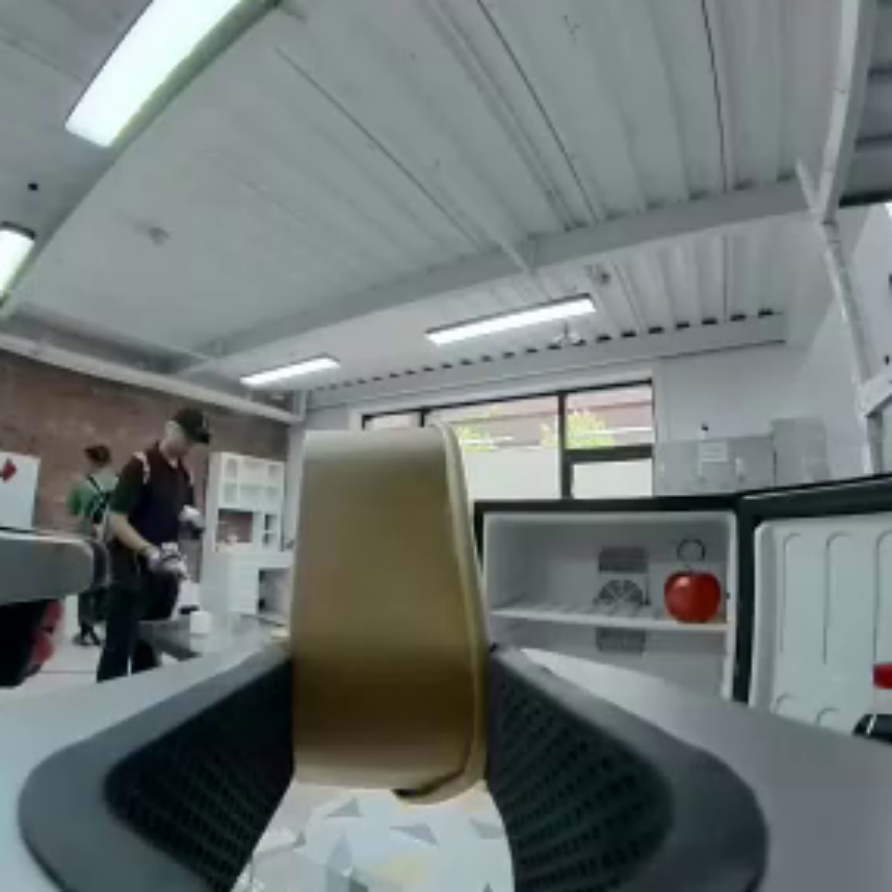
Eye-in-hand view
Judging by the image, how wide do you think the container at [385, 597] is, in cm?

4.2 cm

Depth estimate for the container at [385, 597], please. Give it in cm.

10.0 cm

